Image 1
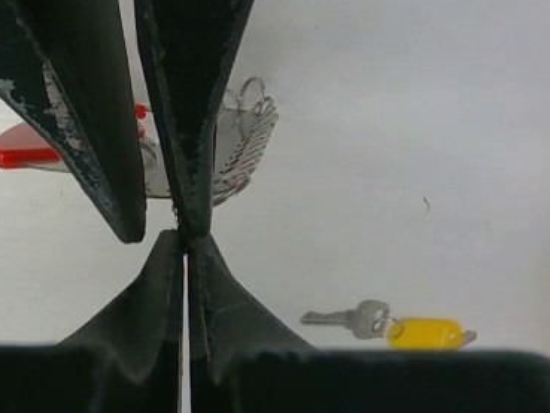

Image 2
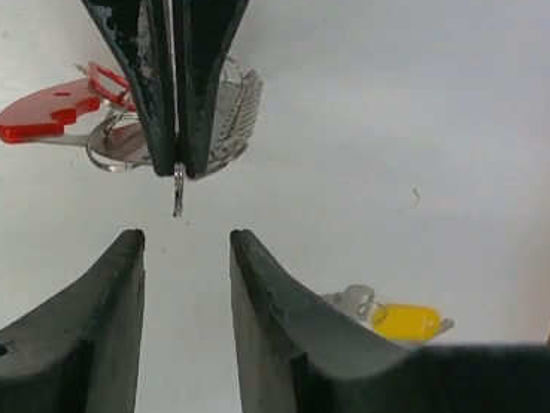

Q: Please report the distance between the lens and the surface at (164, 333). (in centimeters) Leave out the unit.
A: 34.5
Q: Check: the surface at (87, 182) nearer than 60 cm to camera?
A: yes
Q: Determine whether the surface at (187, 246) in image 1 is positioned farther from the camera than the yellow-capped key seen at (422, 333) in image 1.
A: no
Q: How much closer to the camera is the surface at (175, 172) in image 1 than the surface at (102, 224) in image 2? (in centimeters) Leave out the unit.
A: 20.5
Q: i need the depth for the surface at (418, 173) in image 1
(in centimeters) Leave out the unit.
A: 33.0
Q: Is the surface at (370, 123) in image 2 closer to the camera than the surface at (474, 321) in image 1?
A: yes
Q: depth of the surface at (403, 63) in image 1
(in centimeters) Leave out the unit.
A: 30.4
